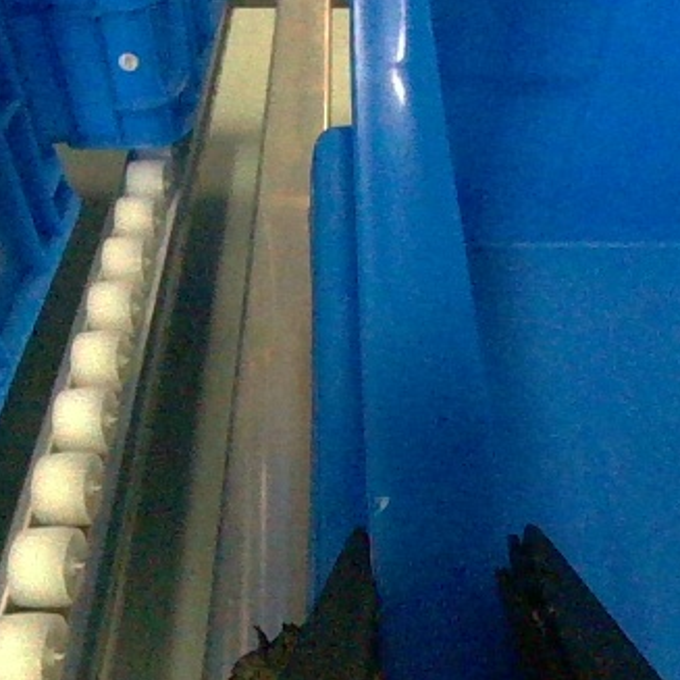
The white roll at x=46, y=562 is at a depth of 311 mm.
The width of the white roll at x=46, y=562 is 26 mm.
